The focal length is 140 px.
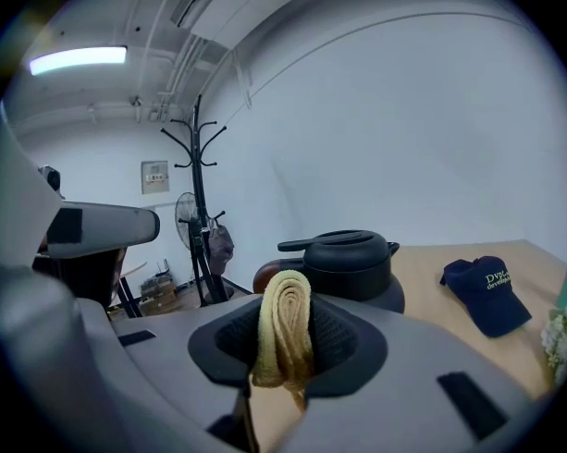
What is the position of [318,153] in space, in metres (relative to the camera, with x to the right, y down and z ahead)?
(0.225, -0.468, 0.827)

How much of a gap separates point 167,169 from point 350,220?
309.6cm

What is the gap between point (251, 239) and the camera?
4.949ft

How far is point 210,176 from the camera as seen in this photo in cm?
193.8

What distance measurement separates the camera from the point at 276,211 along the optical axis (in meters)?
1.175

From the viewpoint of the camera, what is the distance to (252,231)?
4.779 feet

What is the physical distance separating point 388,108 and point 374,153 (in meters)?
0.277

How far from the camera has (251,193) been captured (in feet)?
4.450

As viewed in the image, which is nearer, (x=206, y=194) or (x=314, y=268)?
(x=314, y=268)

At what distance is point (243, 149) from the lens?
131.6cm

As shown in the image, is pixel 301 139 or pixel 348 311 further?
pixel 301 139

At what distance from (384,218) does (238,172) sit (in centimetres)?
141.3

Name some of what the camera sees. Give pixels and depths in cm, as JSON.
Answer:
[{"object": "cloth", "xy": [284, 333], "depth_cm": 8.2}]

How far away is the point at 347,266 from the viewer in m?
0.112

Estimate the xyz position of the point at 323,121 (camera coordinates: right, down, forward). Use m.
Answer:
(0.251, -0.673, 0.752)

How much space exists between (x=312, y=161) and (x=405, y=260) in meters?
0.772

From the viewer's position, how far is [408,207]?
0.563m

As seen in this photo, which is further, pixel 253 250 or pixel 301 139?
pixel 253 250
